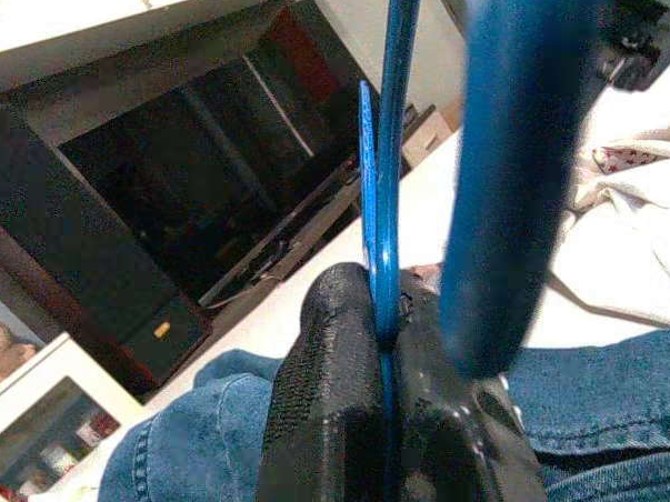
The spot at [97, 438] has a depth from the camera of 108.3 cm.
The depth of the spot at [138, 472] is 25.8 cm.
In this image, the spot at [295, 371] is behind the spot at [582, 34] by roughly 2.3 cm.
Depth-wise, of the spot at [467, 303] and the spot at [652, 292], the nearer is the spot at [467, 303].
